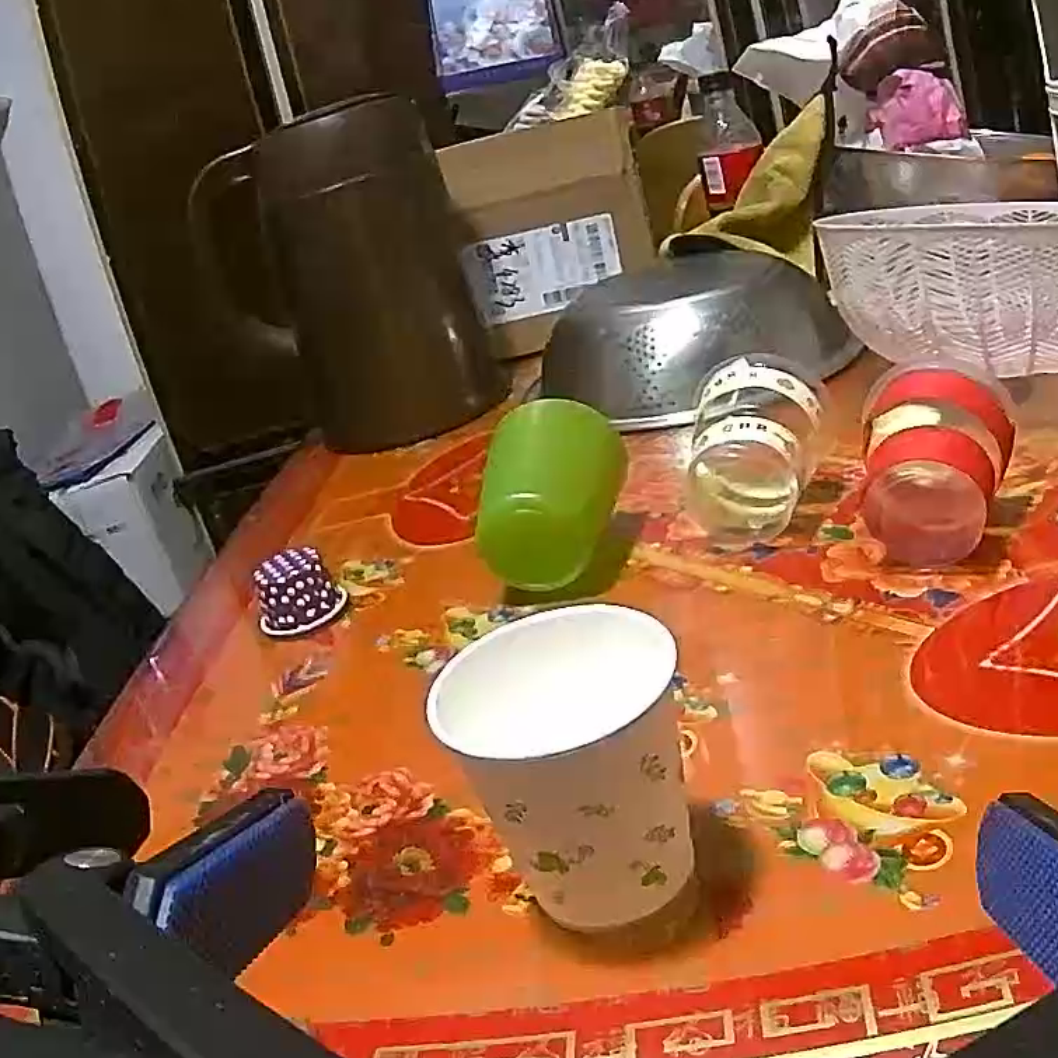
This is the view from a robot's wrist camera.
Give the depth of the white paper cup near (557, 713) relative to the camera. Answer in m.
Somewhere near 0.28 m.
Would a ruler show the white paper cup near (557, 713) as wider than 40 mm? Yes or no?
yes
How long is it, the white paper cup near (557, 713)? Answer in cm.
Looks like 10 cm.
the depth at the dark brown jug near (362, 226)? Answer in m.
It's about 0.71 m away.
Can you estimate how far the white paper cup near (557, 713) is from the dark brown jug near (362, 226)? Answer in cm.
Around 55 cm, point to point.
